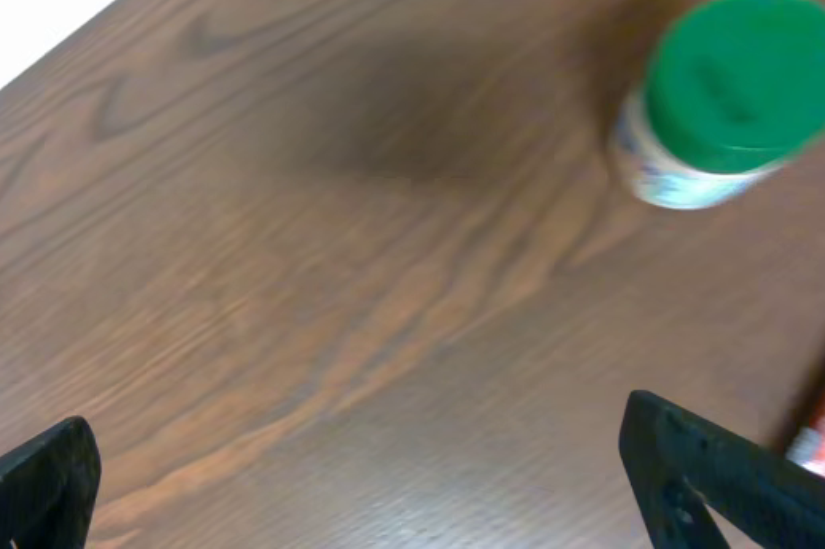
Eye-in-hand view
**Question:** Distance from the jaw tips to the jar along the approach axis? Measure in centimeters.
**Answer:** Roughly 13.7 centimeters

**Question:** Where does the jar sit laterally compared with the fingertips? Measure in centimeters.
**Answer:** Right: 15.3 centimeters

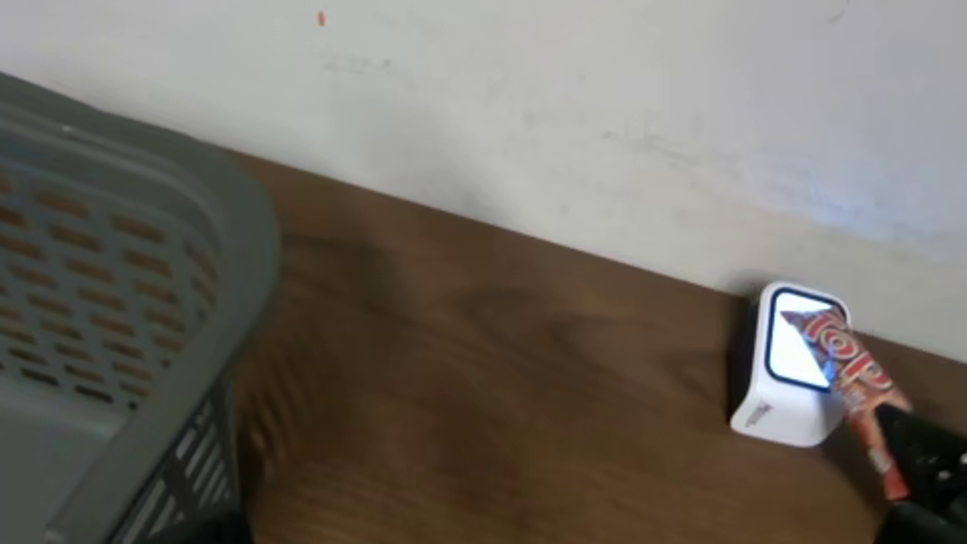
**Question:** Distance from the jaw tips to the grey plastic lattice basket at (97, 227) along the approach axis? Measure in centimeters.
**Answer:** Roughly 21.5 centimeters

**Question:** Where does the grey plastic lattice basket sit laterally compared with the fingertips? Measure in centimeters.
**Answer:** Left: 21.4 centimeters

